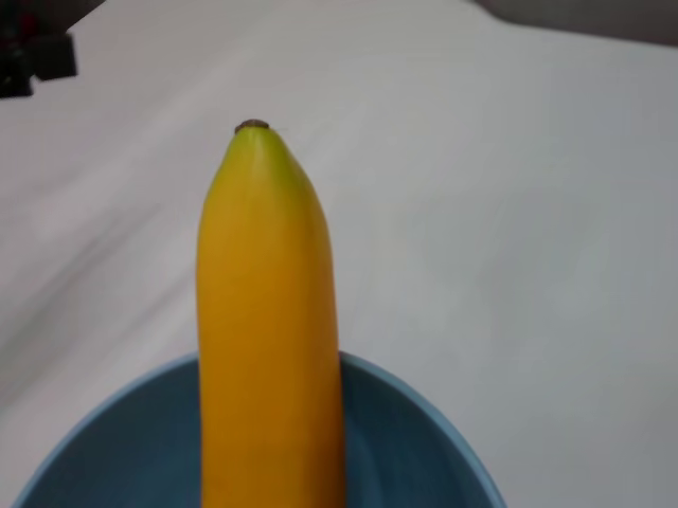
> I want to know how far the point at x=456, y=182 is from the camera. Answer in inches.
14.7
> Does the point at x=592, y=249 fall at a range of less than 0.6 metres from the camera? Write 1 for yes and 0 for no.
1
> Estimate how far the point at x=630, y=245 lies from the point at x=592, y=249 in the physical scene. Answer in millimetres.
18
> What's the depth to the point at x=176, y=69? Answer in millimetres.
533
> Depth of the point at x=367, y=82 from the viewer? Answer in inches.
18.0
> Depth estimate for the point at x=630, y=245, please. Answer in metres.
0.317
